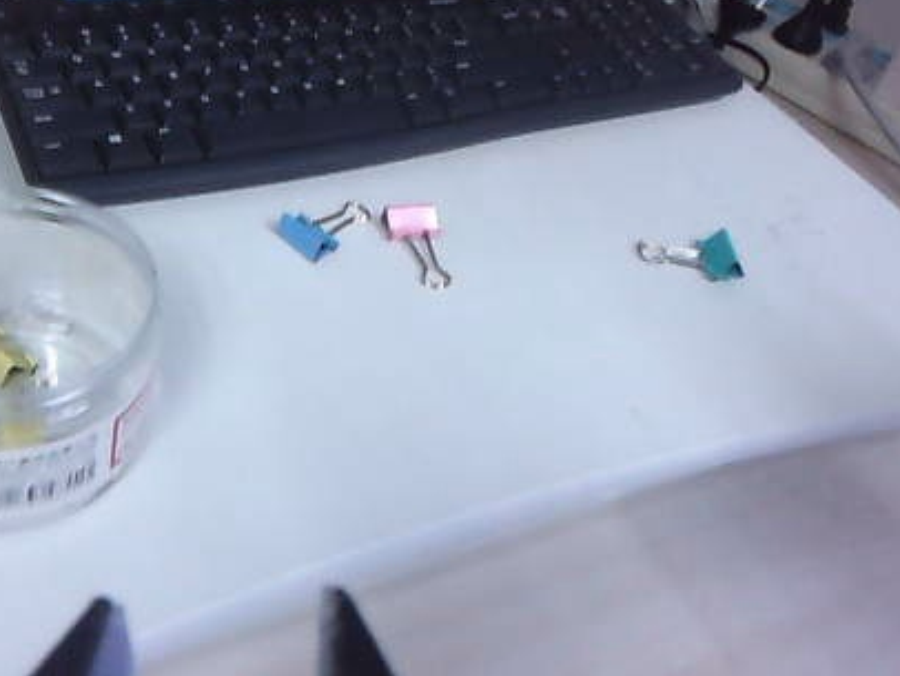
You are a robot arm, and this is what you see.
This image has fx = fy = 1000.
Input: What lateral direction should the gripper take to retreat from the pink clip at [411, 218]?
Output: left
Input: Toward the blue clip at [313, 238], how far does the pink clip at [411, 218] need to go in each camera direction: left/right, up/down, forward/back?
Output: left by 4.6cm; down by 0.9cm; back by 1.8cm
